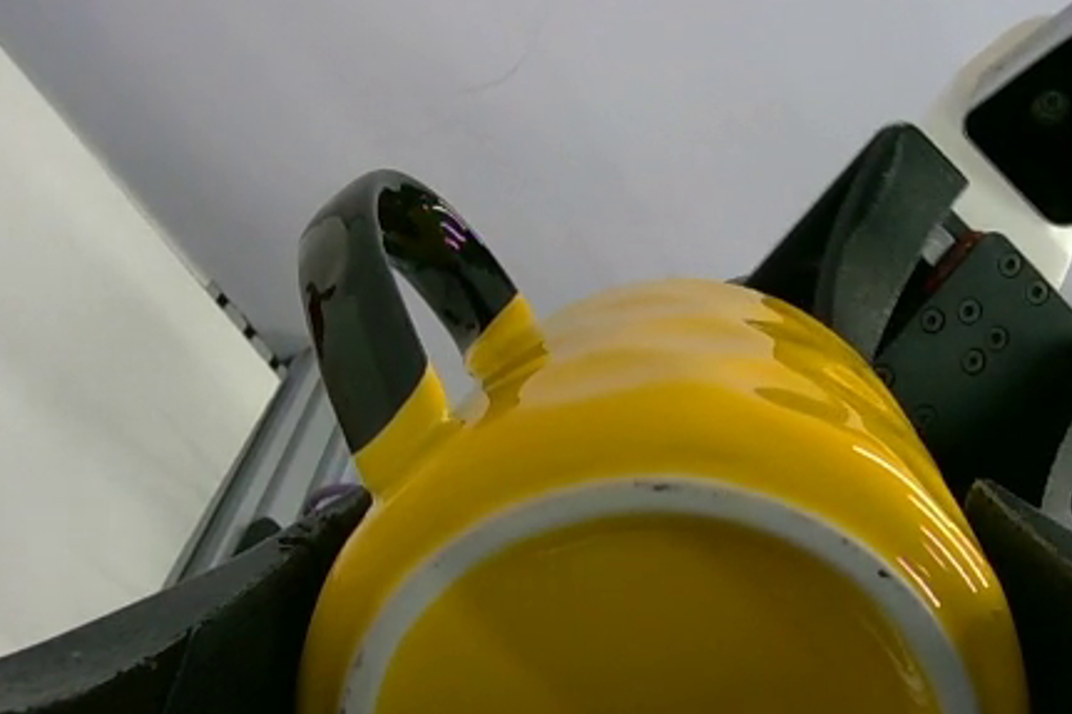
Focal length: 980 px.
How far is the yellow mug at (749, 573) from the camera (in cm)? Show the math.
Real size ≈ 6.8 cm
Edges: (332, 573), (991, 573)
Apparent size = 991 - 332 = 659 px
Depth = focal length · real size / apparent size = 980 · 6.8 / 659 = 10.1 cm
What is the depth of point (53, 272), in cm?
53.7
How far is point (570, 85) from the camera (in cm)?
68.5
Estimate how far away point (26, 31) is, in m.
0.631
